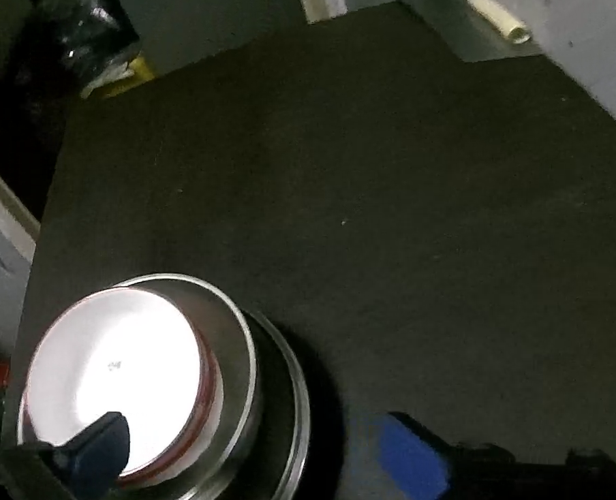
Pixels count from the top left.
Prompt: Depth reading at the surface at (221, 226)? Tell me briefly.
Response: I'd estimate 0.366 meters.

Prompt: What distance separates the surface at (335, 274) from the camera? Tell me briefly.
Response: 0.312 meters, roughly.

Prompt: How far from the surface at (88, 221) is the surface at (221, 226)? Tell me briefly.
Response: About 0.143 meters.

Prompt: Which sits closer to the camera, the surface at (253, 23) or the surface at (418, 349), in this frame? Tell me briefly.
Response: The surface at (418, 349) is closest.

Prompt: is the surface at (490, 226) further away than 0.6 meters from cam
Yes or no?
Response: No

